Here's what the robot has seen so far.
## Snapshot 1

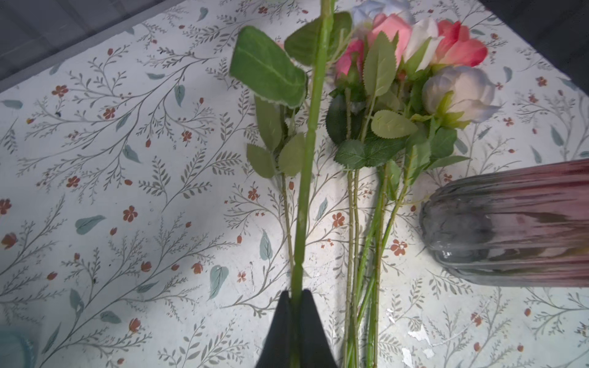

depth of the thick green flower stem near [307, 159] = 9.0 centimeters
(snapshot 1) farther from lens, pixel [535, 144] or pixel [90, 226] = pixel [535, 144]
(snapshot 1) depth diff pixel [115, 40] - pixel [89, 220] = 6.1 centimeters
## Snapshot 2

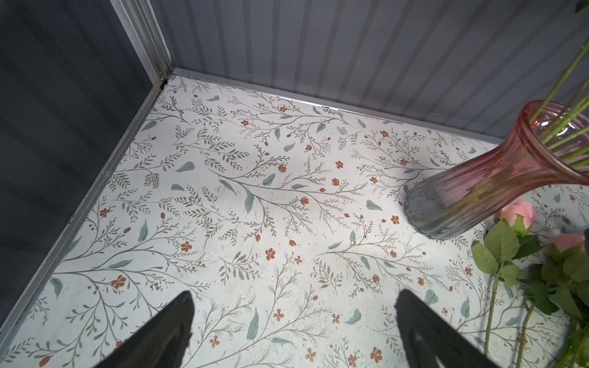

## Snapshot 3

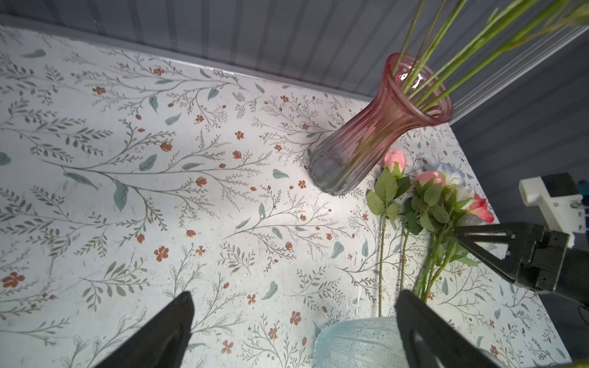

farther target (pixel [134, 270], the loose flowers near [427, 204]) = the loose flowers near [427, 204]
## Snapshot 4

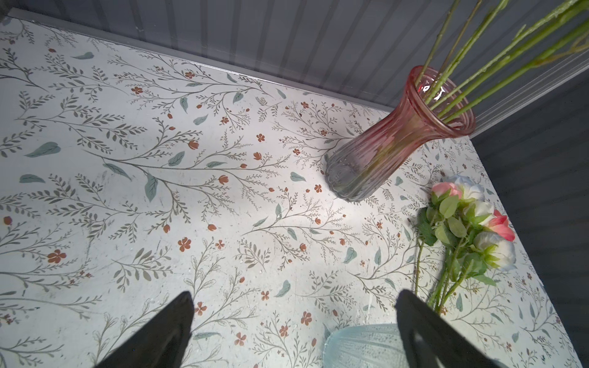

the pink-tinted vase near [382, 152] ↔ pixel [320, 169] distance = 13.8 centimeters
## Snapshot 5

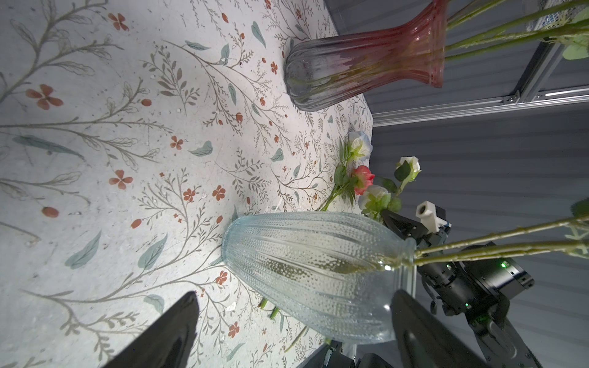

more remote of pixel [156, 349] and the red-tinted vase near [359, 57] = the red-tinted vase near [359, 57]
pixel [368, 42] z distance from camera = 27.6 centimeters
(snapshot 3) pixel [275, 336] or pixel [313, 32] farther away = pixel [313, 32]
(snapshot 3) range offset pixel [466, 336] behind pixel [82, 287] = 16.4 centimeters
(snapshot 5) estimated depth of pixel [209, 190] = 23.2 centimeters
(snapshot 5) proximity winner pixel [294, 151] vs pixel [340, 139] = pixel [294, 151]
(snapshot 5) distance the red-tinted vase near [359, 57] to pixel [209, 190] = 25.6 centimeters
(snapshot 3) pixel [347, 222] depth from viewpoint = 39.1 centimeters
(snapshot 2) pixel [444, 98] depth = 48.3 centimeters
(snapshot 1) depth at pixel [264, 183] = 25.5 centimeters
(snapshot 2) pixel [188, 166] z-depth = 37.3 centimeters
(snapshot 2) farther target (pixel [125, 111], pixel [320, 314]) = pixel [125, 111]
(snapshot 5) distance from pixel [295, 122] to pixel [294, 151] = 4.9 centimeters
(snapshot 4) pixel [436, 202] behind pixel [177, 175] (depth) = 15.7 centimeters
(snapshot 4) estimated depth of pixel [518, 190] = 62.4 centimeters
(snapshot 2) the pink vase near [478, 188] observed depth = 27.4 centimeters
